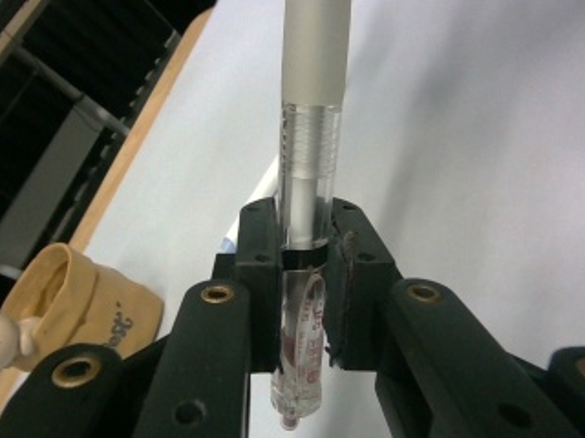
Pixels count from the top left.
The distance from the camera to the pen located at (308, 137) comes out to 78mm.
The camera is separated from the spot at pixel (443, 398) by 53mm.
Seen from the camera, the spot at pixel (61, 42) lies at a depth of 1920mm.
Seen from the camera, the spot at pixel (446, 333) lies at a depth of 63mm.
